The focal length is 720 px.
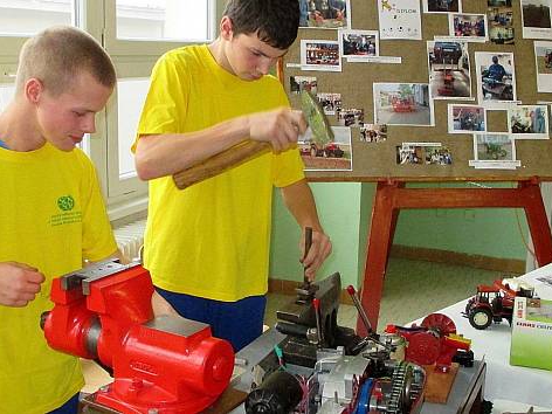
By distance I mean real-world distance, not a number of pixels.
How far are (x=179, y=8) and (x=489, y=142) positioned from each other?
195 centimetres

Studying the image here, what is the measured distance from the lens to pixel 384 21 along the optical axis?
8.64 feet

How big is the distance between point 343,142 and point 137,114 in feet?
4.18

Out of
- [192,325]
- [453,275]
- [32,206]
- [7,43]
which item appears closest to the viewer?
[192,325]

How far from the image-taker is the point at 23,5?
8.75 ft

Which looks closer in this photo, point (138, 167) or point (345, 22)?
point (138, 167)

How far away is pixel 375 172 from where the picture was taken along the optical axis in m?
2.59

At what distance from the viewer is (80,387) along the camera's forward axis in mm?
1485

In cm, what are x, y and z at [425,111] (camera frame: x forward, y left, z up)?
(263, -54, 35)

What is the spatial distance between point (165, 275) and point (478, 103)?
1.54 m

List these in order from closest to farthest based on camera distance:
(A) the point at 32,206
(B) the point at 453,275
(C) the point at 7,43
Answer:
(A) the point at 32,206
(C) the point at 7,43
(B) the point at 453,275

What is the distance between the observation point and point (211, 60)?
1651mm

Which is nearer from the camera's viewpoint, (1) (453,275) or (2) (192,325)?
(2) (192,325)

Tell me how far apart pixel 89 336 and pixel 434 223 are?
451 centimetres

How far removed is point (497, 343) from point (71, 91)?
1.19 meters

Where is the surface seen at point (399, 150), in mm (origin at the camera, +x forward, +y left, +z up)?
(2603, -445, 205)

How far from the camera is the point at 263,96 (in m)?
1.72

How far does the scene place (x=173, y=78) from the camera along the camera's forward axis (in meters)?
1.57

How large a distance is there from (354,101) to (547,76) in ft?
2.50

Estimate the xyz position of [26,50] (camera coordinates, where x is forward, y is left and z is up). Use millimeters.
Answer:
(1361, 478, 299)

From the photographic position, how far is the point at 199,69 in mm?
1631

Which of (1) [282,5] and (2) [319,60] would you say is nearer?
(1) [282,5]

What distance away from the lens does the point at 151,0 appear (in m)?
3.57
